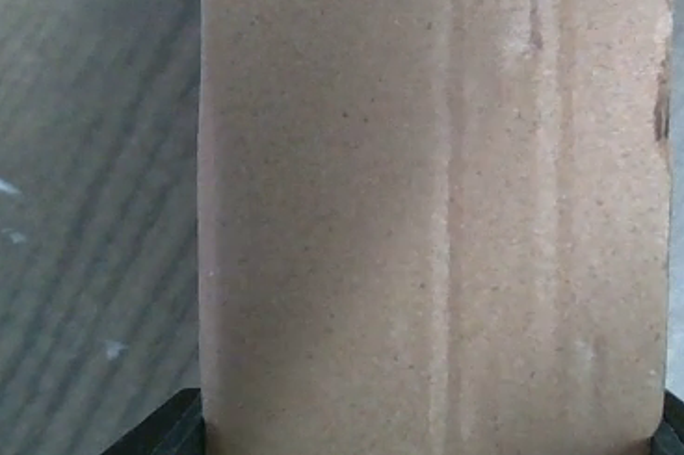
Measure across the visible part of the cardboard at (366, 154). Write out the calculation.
True size ≈ 4.7 cm
Endpoints: (201, 153), (664, 157)
Size in pixels = √((664 − 201)² + (157 − 153)²) = 463 px
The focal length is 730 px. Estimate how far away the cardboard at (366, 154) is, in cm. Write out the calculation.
Distance from the camera = focal length × true size ÷ size in pixels = 730 × 4.7 ÷ 463 = 7.4 cm
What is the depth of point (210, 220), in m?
0.07
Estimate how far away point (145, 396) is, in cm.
22.1
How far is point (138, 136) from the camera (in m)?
0.22
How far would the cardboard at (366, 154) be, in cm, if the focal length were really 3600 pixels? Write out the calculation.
Distance from the camera = focal length × true size ÷ size in pixels = 3600 × 4.7 ÷ 463 = 36.5 cm
